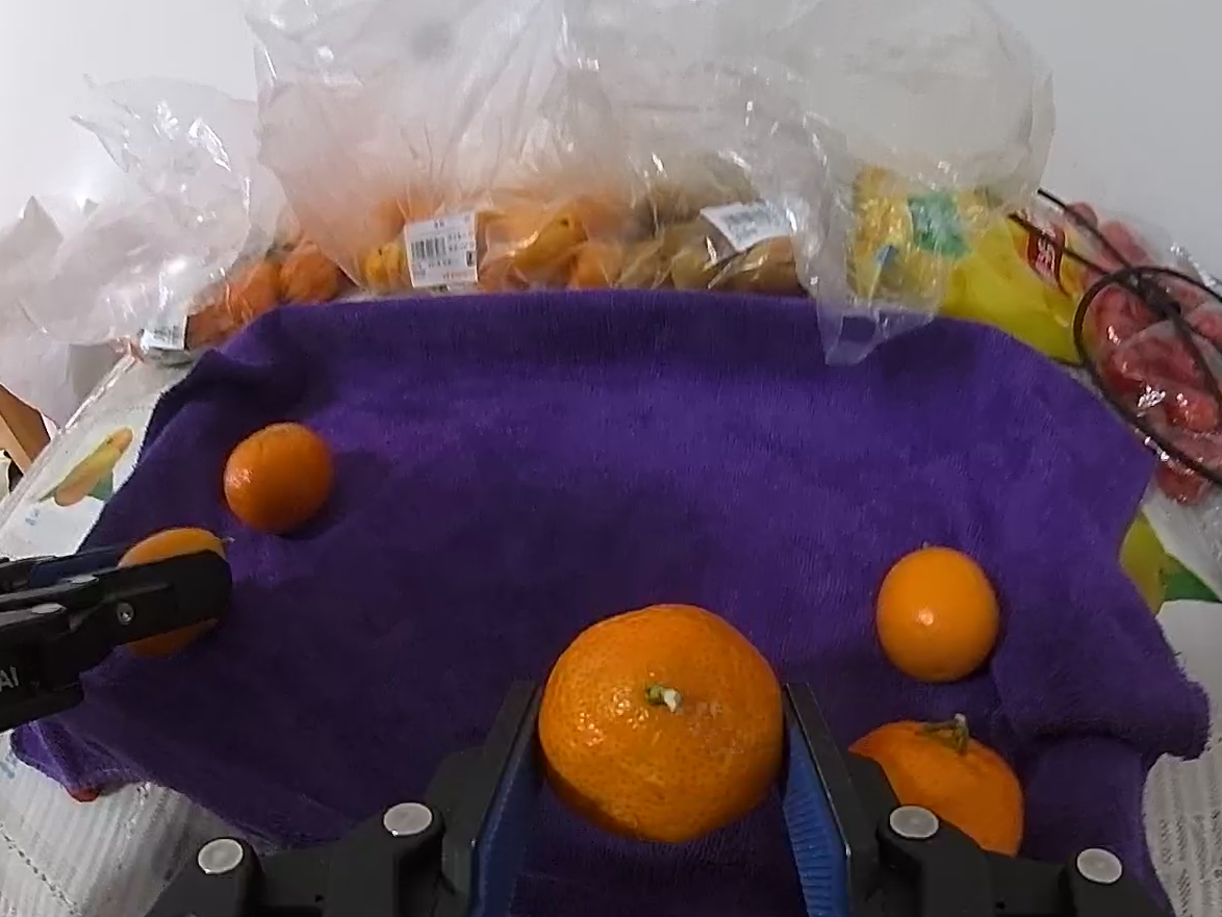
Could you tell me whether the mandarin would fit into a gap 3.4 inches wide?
yes

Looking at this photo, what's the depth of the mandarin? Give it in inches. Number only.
3.7

